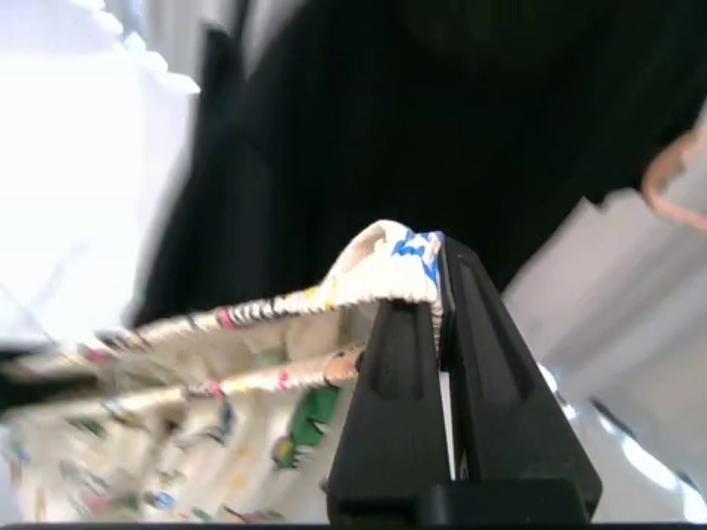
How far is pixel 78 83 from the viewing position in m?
1.534

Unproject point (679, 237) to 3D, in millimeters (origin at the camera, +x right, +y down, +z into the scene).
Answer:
(671, -56, 923)

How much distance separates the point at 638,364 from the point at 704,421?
21.6 cm

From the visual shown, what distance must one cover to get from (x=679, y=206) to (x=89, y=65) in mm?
1745

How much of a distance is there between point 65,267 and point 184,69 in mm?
802

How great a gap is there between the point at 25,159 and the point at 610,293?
4.904 ft

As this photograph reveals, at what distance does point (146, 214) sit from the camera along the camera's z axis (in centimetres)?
128.8

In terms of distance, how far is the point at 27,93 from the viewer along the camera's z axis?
56.46 inches

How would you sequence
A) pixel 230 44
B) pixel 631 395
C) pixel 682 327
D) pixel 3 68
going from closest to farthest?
1. pixel 230 44
2. pixel 682 327
3. pixel 631 395
4. pixel 3 68

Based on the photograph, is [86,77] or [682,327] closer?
[682,327]

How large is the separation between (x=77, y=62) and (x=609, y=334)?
1793mm

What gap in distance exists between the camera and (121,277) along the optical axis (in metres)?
1.141

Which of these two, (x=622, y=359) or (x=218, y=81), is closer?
(x=218, y=81)

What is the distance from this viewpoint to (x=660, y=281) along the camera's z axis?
3.259ft

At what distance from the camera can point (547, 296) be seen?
1.219 m

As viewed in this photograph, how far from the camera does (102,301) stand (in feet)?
3.569

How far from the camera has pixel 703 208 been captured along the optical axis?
0.868 meters

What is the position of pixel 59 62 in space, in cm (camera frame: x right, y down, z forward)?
(-92.1, -63.9, 157.0)

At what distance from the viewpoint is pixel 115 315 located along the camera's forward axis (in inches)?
42.27

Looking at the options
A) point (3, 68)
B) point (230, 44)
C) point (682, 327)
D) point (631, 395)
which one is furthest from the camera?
point (3, 68)

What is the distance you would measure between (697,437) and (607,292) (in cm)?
47.1

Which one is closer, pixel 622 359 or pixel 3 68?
pixel 622 359

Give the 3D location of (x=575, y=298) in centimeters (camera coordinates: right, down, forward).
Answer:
(55.9, 8.3, 115.6)
